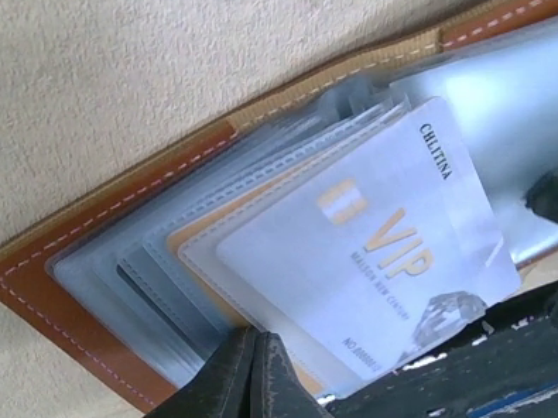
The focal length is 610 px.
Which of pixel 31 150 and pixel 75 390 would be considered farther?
pixel 75 390

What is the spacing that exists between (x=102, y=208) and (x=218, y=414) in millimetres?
49

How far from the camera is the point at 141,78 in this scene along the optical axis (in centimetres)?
10.7

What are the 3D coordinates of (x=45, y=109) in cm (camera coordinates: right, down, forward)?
(-4.0, -1.7, 10.4)

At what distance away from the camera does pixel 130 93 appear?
109mm

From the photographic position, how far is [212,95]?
4.55 inches

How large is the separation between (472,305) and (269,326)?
64 millimetres

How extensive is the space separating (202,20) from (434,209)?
6.6 centimetres

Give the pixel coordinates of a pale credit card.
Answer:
(356, 250)

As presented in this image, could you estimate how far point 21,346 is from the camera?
0.451 ft

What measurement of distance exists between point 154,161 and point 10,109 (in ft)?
0.089

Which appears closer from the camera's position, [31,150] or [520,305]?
[31,150]

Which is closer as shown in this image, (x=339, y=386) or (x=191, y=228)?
(x=191, y=228)

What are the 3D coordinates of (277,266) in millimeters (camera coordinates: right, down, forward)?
(0, 12, 131)

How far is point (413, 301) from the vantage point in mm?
157

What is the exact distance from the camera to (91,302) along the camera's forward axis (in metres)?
0.125

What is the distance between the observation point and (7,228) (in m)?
0.116

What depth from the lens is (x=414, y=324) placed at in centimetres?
16.4
